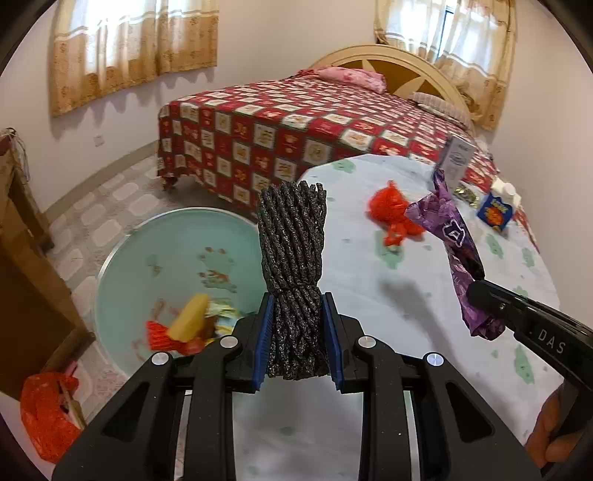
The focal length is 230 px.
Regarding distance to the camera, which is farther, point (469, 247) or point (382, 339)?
point (382, 339)

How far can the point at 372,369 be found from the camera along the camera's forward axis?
6.4 cm

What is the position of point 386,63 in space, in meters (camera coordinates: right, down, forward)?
(0.914, -1.842, 1.670)

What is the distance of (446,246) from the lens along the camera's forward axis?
6.51 inches

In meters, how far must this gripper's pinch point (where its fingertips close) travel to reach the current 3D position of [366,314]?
0.096

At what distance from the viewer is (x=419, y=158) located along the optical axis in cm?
52.7

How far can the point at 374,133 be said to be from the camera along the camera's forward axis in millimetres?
591

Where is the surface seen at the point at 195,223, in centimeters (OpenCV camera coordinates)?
(-13.7, -2.7, 28.7)

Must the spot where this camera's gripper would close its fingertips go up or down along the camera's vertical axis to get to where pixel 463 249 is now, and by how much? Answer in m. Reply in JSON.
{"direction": "up", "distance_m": 0.030}

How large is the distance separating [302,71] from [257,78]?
0.777 m

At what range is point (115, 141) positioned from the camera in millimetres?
1238

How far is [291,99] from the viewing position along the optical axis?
0.853 m

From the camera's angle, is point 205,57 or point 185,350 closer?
point 185,350

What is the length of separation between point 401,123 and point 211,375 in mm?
1097

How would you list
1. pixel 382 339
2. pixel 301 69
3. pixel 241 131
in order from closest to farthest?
pixel 382 339 < pixel 241 131 < pixel 301 69

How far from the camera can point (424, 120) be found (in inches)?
42.95

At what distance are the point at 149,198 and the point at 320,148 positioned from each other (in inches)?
45.48

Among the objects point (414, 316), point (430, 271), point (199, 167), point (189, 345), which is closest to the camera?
point (414, 316)

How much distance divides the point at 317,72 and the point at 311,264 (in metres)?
2.302

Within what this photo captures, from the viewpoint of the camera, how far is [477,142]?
1.480 meters

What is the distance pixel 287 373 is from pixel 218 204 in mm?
1232

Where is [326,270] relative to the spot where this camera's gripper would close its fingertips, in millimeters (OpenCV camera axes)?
(30, -8, 94)

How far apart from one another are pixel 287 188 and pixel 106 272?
23.5cm

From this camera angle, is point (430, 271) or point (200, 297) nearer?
point (430, 271)

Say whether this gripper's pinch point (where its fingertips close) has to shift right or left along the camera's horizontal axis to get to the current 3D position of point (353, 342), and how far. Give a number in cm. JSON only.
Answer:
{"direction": "right", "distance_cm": 2.2}

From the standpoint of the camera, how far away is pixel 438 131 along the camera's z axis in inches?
37.44

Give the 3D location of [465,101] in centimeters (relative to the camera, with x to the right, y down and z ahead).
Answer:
(169.9, -143.6, 148.8)
